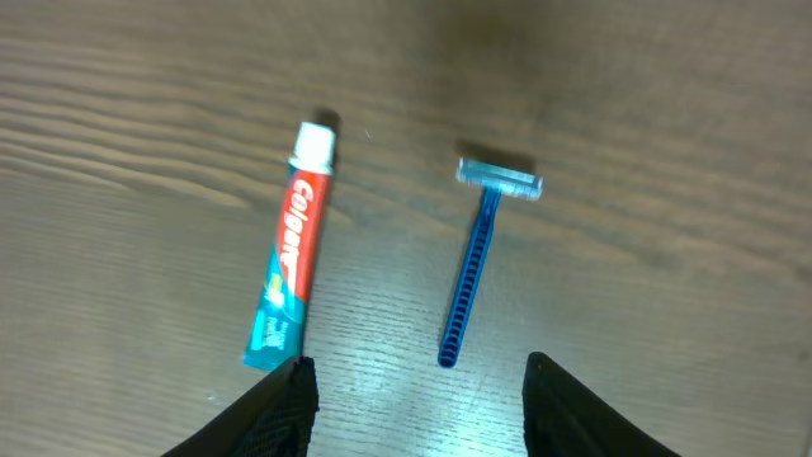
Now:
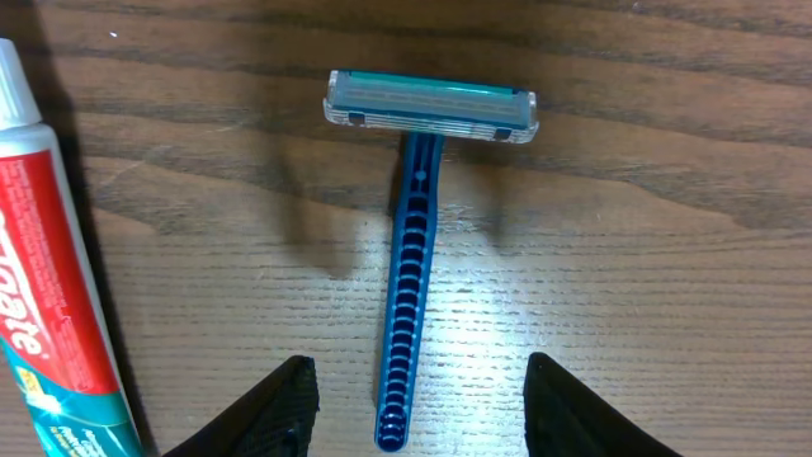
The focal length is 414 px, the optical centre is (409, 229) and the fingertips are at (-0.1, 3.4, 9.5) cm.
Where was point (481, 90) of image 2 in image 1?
[522, 174]
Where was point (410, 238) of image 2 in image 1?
[477, 241]
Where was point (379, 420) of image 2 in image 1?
[441, 351]
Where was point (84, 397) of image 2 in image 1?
[295, 300]
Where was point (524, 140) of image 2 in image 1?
[535, 199]
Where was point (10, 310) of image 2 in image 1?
[291, 240]
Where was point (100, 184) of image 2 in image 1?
[337, 196]
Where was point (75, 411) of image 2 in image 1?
[287, 308]
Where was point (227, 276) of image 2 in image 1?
[380, 251]
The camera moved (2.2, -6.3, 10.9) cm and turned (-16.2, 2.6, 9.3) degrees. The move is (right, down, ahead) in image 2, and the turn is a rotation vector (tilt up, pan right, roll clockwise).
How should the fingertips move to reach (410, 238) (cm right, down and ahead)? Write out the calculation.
Same point in image 1: (477, 241)
Lens distortion: small
With the camera's turn undone = (477, 241) rotated by (16.2, -2.6, -9.3) degrees = (451, 112)
Disparity in y = 112 - 238 = -126 px
Pixels from centre = 112 - 229 = -117 px
Depth = (focal length × move down - pixels from centre × move ahead) / disparity = (414 × (-6.3) - (-117) × 10.9) / (-126) = (-2608.2 - (-1275.3)) / (-126) = -1332.9 / (-126) = 10.6 cm
Right of the camera = (x - centre x) × depth / focal length = (410 - 409) × 10.6 / 414 = 0.0 cm
Down from the camera = (y - centre y) × depth / focal length = (238 - 229) × 10.6 / 414 = 0.2 cm
Offset = (right, down, depth) - fingertips = (0.0, 0.2, 10.6) - (-0.1, 3.4, 9.5) = (0.1, -3.2, 1.1) cm
If I closed now, would that point be between the fingertips? no
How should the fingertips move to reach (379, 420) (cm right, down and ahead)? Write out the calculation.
Same point in image 1: (441, 351)
Lens distortion: small
With the camera's turn undone = (441, 351) rotated by (16.2, -2.6, -9.3) degrees = (430, 226)
Disparity in y = 226 - 420 = -194 px
Pixels from centre = 226 - 229 = -3 px
Depth = (focal length × move down - pixels from centre × move ahead) / disparity = (414 × (-6.3) - (-3) × 10.9) / (-194) = (-2608.2 - (-32.7)) / (-194) = -2575.5 / (-194) = 13.3 cm
Right of the camera = (x - centre x) × depth / focal length = (379 - 409) × 13.3 / 414 = -1.0 cm
Down from the camera = (y - centre y) × depth / focal length = (420 - 229) × 13.3 / 414 = 6.1 cm
Offset = (right, down, depth) - fingertips = (-1.0, 6.1, 13.3) - (-0.1, 3.4, 9.5) = (-0.9, 2.7, 3.8) cm
If I closed now, would that point be between the fingertips? no
